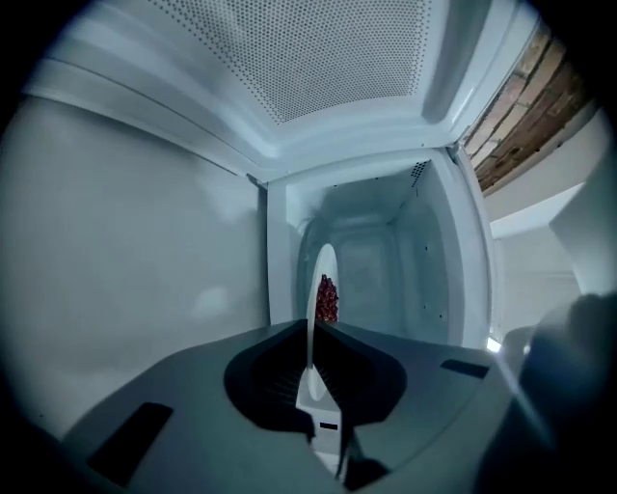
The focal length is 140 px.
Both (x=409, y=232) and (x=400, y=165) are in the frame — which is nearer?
(x=400, y=165)

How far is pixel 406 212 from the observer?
24.5 centimetres

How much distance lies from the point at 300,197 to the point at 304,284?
0.119 metres

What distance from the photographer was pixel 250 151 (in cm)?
11.6

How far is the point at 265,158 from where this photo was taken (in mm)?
130

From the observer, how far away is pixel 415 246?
0.831ft

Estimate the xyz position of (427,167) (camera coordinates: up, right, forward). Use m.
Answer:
(0.094, 0.137, 0.128)

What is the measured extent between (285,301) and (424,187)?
0.222m

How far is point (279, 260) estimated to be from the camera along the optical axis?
16.5 centimetres

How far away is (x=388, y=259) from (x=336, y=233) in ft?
0.511

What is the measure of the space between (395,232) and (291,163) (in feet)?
1.008

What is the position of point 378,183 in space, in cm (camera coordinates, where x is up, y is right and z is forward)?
(9.5, 10.2, 19.1)

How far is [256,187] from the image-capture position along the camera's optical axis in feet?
0.599

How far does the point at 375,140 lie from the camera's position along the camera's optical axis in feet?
0.374

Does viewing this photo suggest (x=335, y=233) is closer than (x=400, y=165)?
No

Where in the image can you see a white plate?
[324, 265]

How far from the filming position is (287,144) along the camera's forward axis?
116 mm

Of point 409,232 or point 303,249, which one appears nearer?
point 303,249
